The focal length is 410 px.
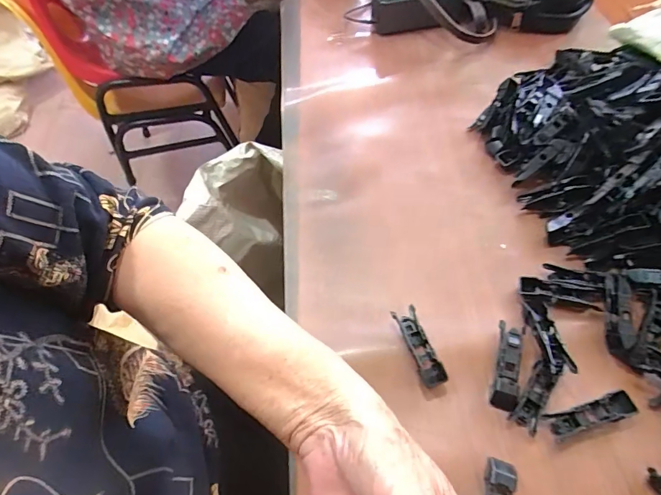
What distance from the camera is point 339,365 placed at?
24.4 centimetres

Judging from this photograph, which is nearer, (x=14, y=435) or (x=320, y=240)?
(x=14, y=435)

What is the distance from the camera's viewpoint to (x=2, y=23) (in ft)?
4.707

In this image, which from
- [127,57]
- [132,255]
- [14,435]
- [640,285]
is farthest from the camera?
[127,57]

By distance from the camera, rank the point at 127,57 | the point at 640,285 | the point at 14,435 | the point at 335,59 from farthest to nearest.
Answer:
the point at 127,57
the point at 335,59
the point at 640,285
the point at 14,435

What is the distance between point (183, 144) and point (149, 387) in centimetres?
85.9

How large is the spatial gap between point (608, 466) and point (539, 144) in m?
0.301

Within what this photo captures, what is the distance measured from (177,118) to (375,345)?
34.61 inches

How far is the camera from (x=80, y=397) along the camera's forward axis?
0.836ft

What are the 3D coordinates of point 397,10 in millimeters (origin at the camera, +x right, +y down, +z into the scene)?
(102, -357, 611)

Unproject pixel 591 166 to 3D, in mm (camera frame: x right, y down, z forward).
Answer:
(257, -80, 400)

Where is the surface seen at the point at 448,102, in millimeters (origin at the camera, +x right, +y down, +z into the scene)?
(155, -192, 535)

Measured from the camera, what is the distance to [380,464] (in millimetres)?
194

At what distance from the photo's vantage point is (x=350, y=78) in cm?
55.0

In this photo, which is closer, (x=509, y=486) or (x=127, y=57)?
(x=509, y=486)

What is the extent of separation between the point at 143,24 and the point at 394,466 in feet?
2.980

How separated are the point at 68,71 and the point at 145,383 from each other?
83.4cm

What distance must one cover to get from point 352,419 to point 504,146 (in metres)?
0.368

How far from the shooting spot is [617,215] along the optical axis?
37.0 cm

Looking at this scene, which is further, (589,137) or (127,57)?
(127,57)

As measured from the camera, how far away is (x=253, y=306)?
0.270 m

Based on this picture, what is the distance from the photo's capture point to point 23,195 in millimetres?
224

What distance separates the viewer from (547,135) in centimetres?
43.0
